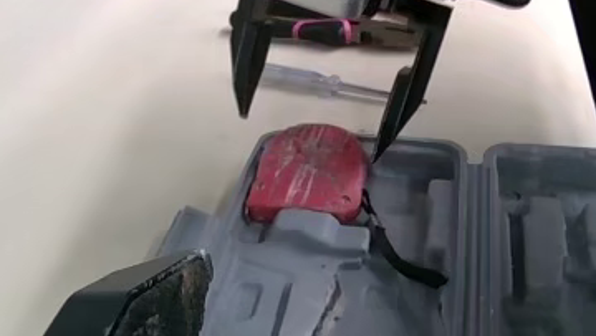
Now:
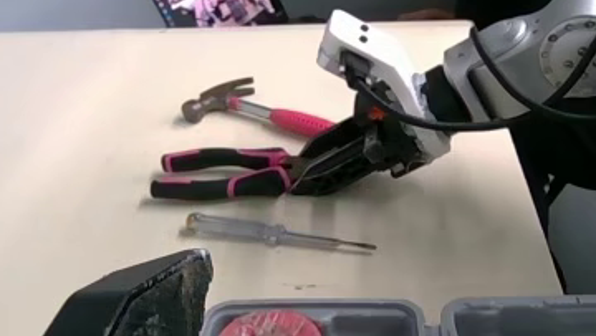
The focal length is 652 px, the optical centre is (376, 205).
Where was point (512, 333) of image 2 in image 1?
[552, 181]
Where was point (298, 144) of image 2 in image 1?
hidden
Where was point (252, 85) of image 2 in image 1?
out of view
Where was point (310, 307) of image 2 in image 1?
[358, 142]
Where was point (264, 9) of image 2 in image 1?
out of view
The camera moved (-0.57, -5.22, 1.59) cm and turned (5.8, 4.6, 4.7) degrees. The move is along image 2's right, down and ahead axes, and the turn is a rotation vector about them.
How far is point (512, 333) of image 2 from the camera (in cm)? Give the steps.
In image 1: (552, 181)
Lens distortion: small
Corrected for the turn = (552, 181) rotated by (-5.8, -4.6, -4.7) degrees = (497, 235)
Disparity in y = 235 - 333 = -98 px
Pixels from centre = 235 - 205 = 30 px
Depth = (focal length * move down - pixels from centre * move ahead) / disparity = (652 * (-5.22) - 30 * 1.59) / (-98) = (-3403.44 - 47.7) / (-98) = -3451.14 / (-98) = 35.2 cm
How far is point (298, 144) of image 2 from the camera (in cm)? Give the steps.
In image 1: hidden, so can't triangulate
Depth by eye ~ 51.8 cm
